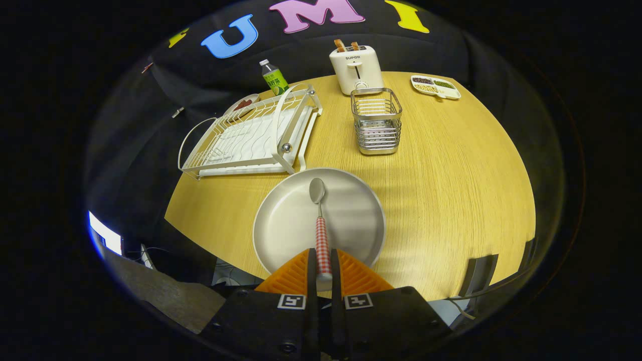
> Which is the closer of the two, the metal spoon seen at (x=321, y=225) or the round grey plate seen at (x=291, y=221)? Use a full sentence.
Comparing the metal spoon seen at (x=321, y=225) and the round grey plate seen at (x=291, y=221), the smaller distance from the camera belongs to the metal spoon.
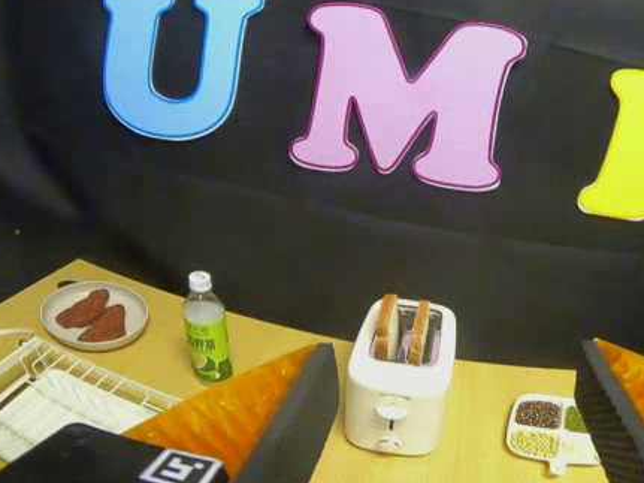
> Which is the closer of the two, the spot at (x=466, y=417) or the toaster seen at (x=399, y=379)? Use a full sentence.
Comparing the spot at (x=466, y=417) and the toaster seen at (x=399, y=379), the smaller distance from the camera belongs to the toaster seen at (x=399, y=379).
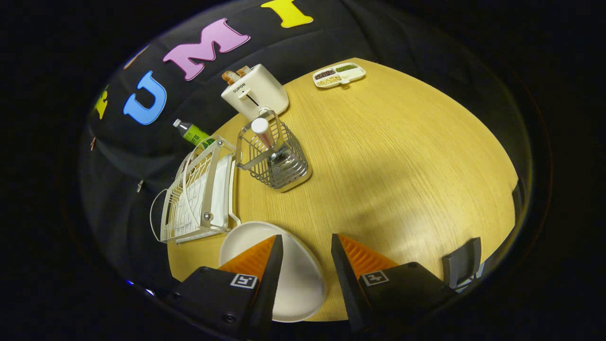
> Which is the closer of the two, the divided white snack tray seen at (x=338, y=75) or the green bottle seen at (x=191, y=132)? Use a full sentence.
Comparing the divided white snack tray seen at (x=338, y=75) and the green bottle seen at (x=191, y=132), the smaller distance from the camera belongs to the divided white snack tray.
